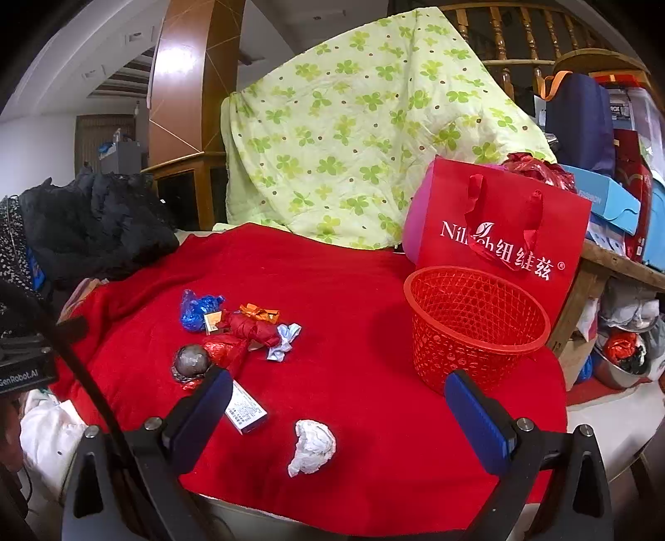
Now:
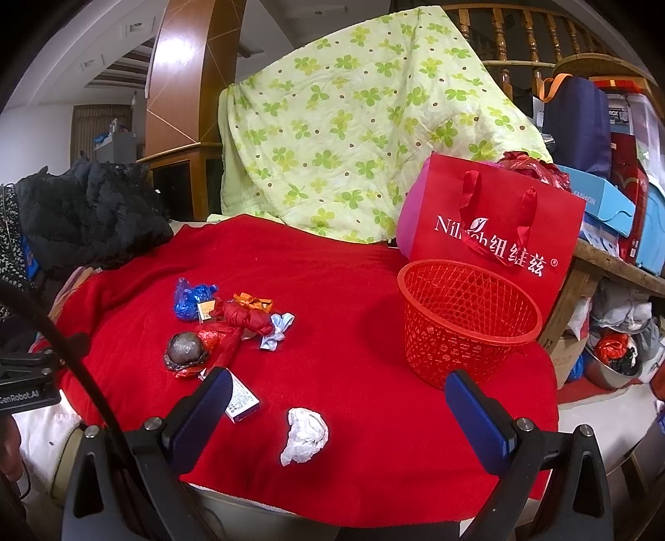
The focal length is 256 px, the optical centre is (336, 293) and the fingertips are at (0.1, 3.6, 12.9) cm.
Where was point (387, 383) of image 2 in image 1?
[396, 392]
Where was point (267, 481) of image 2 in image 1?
[276, 491]
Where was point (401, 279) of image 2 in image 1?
[407, 287]
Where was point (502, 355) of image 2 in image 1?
[510, 362]
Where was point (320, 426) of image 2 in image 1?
[327, 437]
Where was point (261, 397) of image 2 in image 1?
[269, 409]
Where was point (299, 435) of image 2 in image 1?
[307, 447]
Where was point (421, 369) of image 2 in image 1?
[429, 378]
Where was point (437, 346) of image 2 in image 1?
[444, 355]
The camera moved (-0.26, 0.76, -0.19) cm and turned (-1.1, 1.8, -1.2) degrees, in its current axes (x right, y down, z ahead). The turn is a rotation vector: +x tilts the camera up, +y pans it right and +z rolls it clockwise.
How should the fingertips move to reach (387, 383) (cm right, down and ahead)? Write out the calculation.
In image 1: (396, 392)
Lens distortion: small
Without the rotation = (396, 392) rotated by (1.1, -1.8, 1.2) degrees = (385, 387)
Parallax in y = 387 - 383 = 4 px, too small to triangulate
Depth by eye ≈ 36.1 cm
Right of the camera ≈ 7.6 cm
Down from the camera ≈ 13.4 cm
From the fingertips = (right, down, depth) - fingertips = (7.6, 13.4, 36.1) - (0.1, 3.6, 12.9) = (7.5, 9.8, 23.2) cm
Is that point where the fingertips would close? no
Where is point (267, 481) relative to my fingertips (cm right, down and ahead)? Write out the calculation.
In image 1: (276, 491)
Lens distortion: too large to triangulate
Depth by eye ≈ 22.8 cm
Right of the camera ≈ -8.0 cm
Down from the camera ≈ 21.6 cm
From the fingertips = (right, down, depth) - fingertips = (-8.0, 21.6, 22.8) - (0.1, 3.6, 12.9) = (-8.1, 18.0, 9.9) cm
Is that point where the fingertips would close? no
